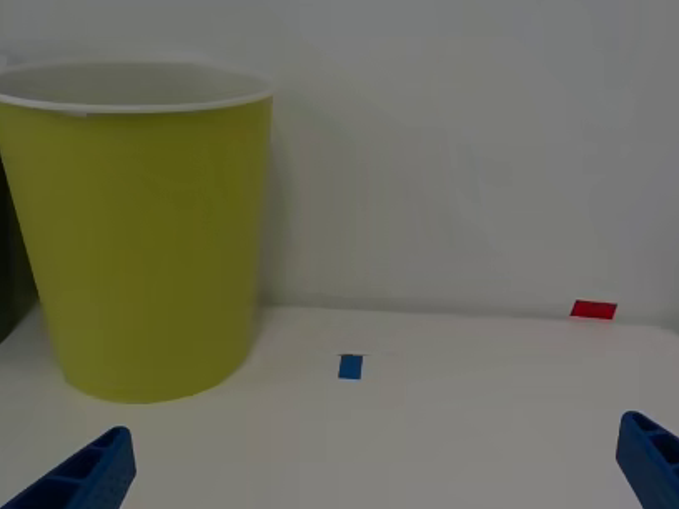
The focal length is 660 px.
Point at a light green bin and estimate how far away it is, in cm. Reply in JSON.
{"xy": [147, 235], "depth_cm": 42.6}
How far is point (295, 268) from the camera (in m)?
0.637
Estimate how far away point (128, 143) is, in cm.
38.8
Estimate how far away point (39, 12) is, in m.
0.538
